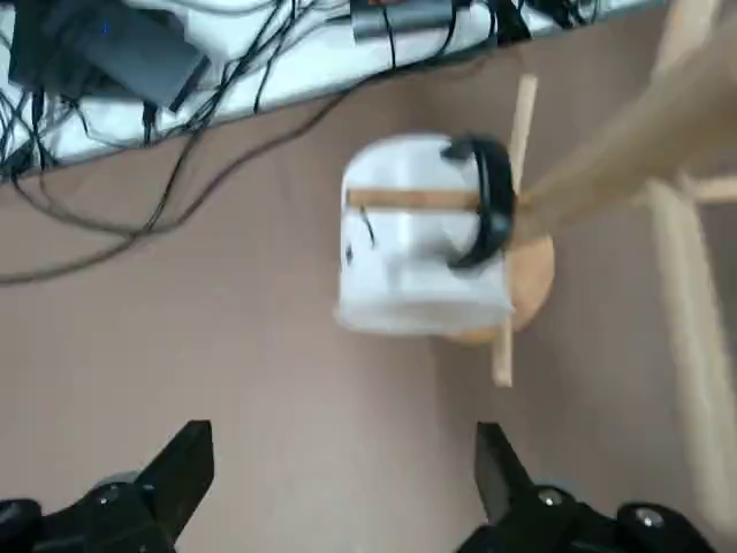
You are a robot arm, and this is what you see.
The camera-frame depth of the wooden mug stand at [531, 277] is 16 in.
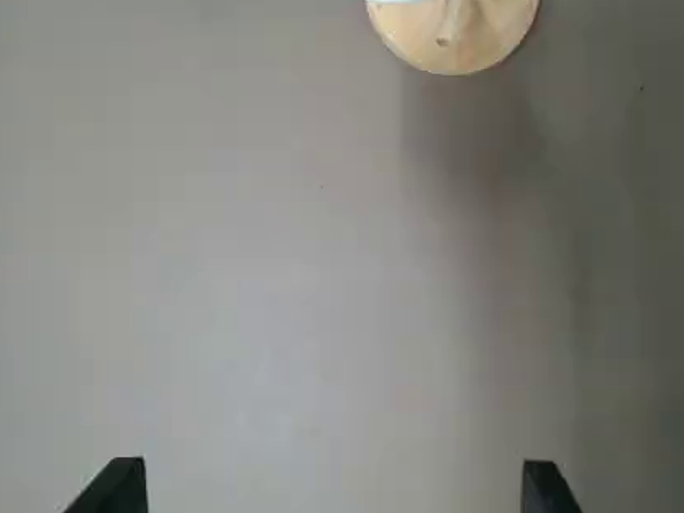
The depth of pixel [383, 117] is 22 in.
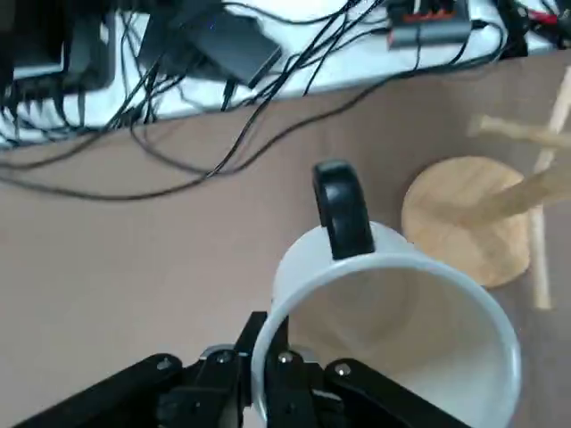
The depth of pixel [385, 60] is 17 in.
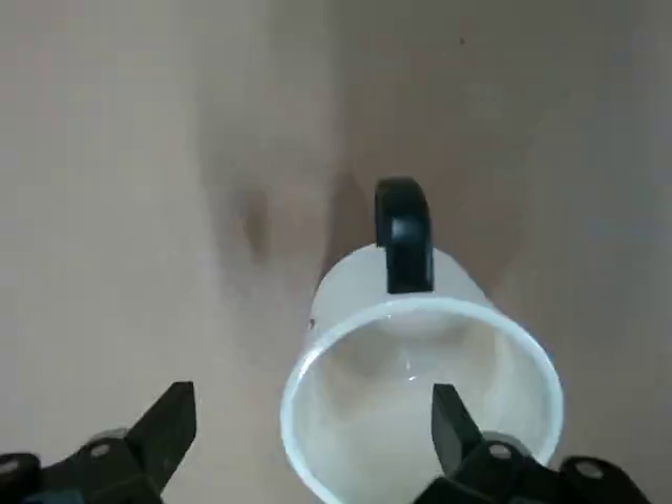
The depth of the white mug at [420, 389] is 8 in.
